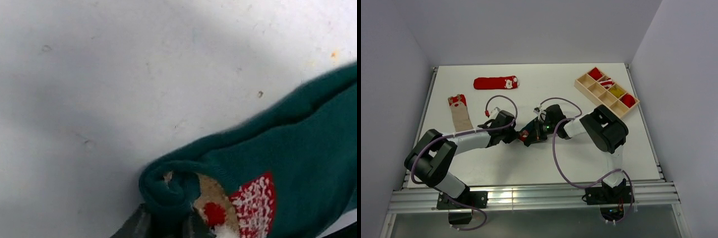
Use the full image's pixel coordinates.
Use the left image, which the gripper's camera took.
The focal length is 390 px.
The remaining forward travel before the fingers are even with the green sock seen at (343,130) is 5.5 centimeters.
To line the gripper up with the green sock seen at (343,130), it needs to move 8.4 centimeters to the right.
